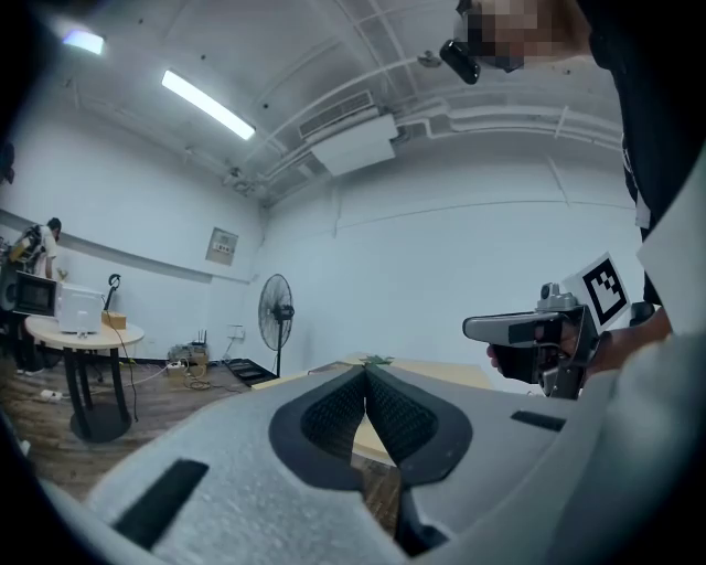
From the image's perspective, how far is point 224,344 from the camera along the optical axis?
2292 millimetres

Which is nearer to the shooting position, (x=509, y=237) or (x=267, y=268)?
(x=509, y=237)

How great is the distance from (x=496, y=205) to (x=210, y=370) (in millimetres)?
4021

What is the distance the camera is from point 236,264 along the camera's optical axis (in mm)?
2547

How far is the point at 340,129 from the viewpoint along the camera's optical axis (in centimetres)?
139.4

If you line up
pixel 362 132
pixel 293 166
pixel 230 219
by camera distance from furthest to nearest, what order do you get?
pixel 230 219 → pixel 293 166 → pixel 362 132

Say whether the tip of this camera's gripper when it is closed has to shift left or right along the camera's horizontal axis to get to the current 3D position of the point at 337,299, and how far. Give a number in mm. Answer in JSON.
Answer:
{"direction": "left", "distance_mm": 223}

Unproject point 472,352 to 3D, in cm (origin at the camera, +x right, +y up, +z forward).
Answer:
(91.5, -55.6, 110.2)

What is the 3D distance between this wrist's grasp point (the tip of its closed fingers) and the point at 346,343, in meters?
1.657

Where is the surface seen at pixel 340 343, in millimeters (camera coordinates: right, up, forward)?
(-170, -652, 1695)

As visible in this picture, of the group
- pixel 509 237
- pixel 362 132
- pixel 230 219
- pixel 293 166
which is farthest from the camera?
pixel 230 219

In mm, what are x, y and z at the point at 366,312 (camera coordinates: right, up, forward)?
(103, -304, 1627)

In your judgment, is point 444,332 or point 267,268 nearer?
point 444,332

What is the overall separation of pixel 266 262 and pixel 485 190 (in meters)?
3.211

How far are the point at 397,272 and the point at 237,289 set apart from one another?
8.843 feet

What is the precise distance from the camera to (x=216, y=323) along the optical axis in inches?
87.44

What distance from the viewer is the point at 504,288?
1.077 meters

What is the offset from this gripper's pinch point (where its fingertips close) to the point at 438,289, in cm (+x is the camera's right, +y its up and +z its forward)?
(69.5, -1.1, 123.5)

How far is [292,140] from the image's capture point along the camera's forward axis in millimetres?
1841

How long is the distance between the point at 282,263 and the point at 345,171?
159.9 centimetres

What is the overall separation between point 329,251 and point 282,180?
1730 mm

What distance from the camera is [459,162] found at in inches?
56.28

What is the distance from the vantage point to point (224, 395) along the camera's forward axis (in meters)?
1.345

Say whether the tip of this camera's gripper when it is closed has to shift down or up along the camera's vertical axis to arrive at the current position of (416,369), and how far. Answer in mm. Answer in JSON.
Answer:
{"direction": "down", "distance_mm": 538}

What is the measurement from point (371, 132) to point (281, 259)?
2.090 metres

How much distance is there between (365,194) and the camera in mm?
1943
